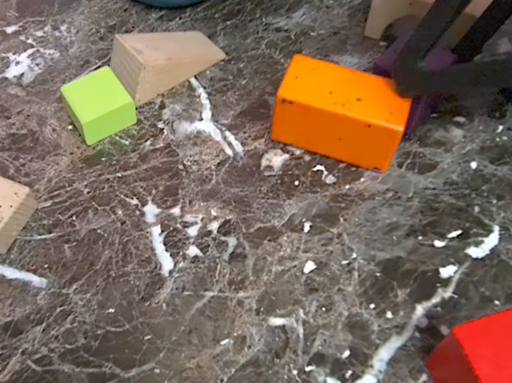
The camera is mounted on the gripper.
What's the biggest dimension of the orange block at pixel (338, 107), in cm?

5.9

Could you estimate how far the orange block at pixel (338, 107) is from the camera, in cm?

23.5

